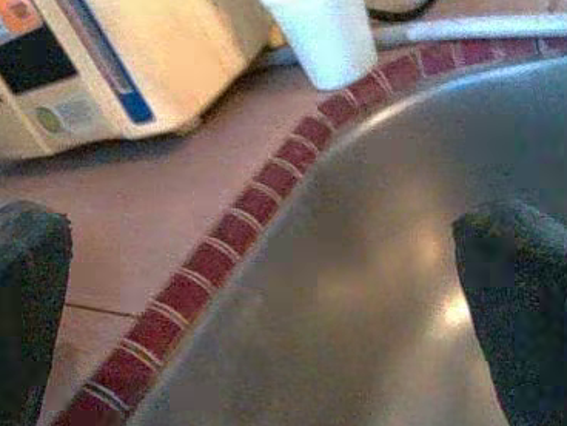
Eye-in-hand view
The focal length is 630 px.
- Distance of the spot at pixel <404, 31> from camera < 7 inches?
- no
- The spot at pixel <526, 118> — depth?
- 11.3 inches
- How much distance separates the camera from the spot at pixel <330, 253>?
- 11.6 inches
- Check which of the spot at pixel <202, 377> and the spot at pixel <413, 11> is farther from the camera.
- the spot at pixel <413, 11>
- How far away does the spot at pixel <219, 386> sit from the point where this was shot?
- 9.5 inches
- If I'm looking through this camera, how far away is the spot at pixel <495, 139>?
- 11.7 inches
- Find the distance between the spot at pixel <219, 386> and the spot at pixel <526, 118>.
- 7.0 inches
